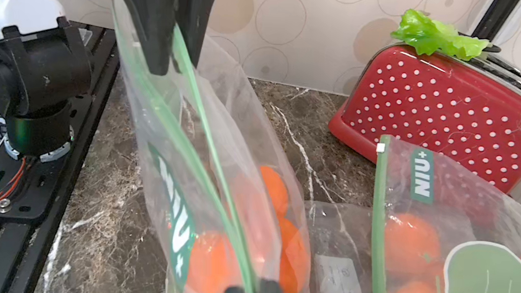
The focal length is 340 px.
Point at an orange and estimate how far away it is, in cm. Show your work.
Location: (410, 234)
Opposite edges: (412, 214), (412, 275)
Size in the image = 275 − 214 = 61 px
True size ≈ 6.1 cm
Distance = focal length × true size / size in the image = 340 × 6.1 / 61 = 34.0 cm
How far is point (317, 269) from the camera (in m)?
0.391
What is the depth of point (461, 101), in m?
0.461
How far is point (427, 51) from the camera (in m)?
0.458
